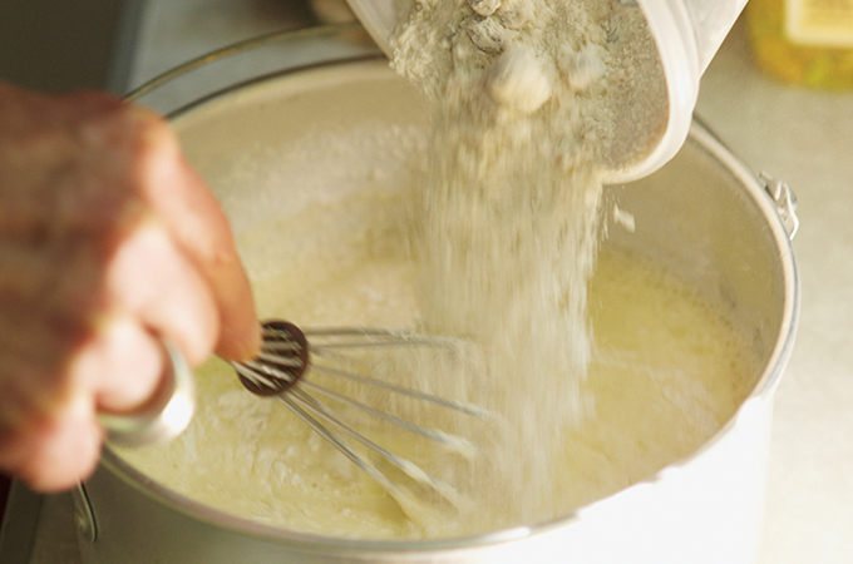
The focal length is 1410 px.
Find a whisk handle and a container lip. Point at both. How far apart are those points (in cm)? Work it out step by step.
Whisk handle: at (157, 409), depth ~ 42.2 cm
Container lip: at (518, 532), depth ~ 44.8 cm
Difference in the image plane ~ 11.8 cm
Depth difference = 44.8 - 42.2 = 2.6 cm
Total distance = sqrt(difference in the image plane**2 + depth difference**2) = sqrt(11.8**2 + 2.6**2) = 12.1 cm
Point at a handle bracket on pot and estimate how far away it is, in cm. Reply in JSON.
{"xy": [782, 202], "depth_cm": 60.4}
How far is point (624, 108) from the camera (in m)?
0.578
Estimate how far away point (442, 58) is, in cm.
60.3
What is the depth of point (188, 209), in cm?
43.1
